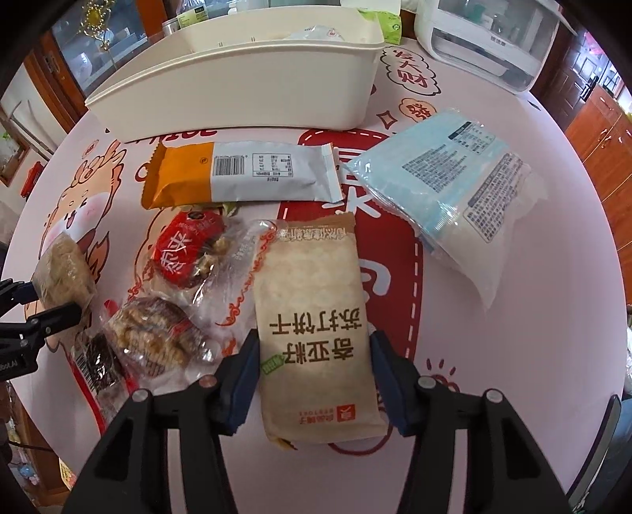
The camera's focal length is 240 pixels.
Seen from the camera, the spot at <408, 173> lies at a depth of 0.136 meters.
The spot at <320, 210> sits 0.156 meters from the camera.
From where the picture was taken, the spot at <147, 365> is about 0.098 meters away.
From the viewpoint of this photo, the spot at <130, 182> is 0.174 meters away.
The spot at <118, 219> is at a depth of 0.159 meters.
